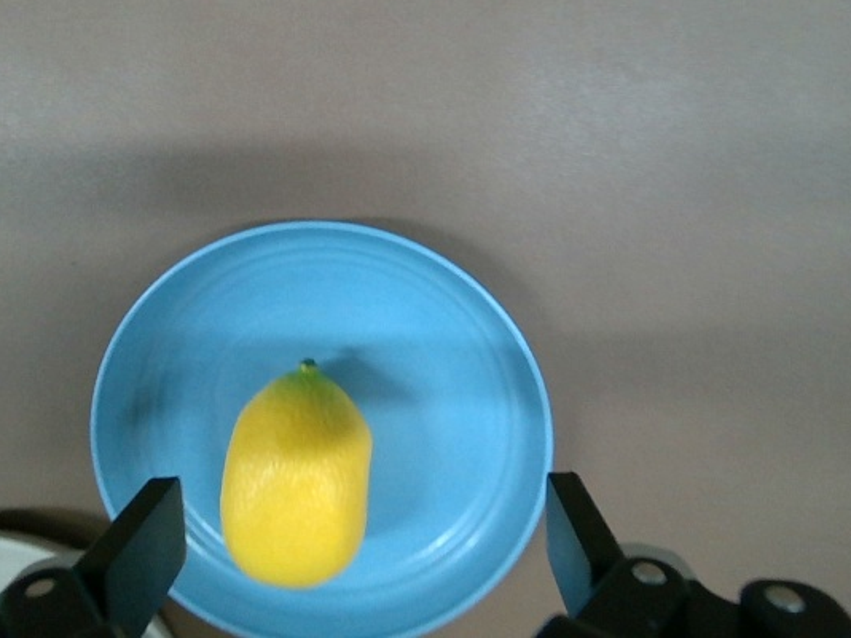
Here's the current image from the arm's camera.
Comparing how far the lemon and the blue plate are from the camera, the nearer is the lemon.
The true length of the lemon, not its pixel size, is 0.084 m.
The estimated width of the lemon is 0.054 m.
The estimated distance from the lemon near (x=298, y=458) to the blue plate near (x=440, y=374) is 0.077 m.
